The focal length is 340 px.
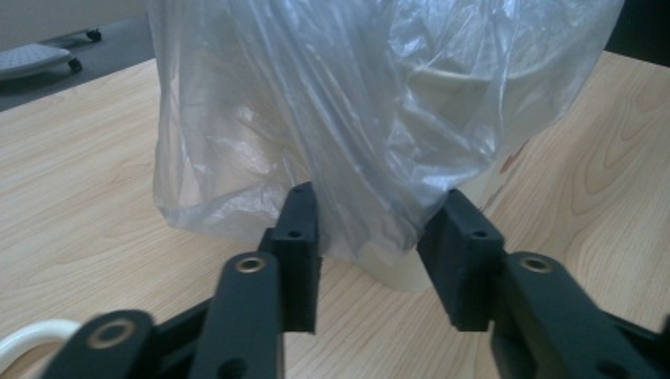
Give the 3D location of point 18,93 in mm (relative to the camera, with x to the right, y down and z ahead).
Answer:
(-1373, -413, 1472)

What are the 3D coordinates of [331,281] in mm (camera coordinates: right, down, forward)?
(-3, 57, 211)

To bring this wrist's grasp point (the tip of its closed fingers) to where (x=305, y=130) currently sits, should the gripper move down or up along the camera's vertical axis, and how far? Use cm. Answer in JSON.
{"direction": "up", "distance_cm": 2.3}

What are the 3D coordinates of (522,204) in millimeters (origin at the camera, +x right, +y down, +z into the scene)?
(137, 11, 252)

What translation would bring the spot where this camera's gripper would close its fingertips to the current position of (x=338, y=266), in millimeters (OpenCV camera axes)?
(-8, 41, 106)

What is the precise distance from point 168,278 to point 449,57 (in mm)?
206

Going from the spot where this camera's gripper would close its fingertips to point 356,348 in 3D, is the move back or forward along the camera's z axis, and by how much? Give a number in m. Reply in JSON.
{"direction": "forward", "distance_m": 0.070}

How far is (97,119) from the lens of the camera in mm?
334

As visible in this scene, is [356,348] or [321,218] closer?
[321,218]

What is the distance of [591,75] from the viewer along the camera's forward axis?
38.0 cm

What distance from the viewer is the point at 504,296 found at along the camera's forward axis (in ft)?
0.228

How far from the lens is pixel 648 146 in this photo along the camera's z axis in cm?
29.5

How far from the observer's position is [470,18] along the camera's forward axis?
8.6cm

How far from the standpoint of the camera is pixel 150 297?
0.673ft

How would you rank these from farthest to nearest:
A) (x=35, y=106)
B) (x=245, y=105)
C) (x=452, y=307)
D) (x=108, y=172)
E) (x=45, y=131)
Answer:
(x=35, y=106)
(x=45, y=131)
(x=108, y=172)
(x=245, y=105)
(x=452, y=307)

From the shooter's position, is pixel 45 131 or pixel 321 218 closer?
pixel 321 218

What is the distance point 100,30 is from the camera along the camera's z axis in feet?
6.239

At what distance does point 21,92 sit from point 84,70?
26.1 centimetres

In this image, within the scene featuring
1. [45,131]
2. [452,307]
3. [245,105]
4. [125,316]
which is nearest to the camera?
[125,316]

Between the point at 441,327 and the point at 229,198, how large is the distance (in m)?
0.136

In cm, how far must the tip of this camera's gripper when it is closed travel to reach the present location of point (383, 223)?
2.1

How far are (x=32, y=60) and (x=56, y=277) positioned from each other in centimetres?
179.1

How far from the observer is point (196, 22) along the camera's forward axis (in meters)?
0.104

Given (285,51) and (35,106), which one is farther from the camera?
(35,106)

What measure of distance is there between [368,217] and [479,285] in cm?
3.2

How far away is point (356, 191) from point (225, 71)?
0.192 feet

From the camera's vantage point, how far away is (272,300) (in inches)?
2.39
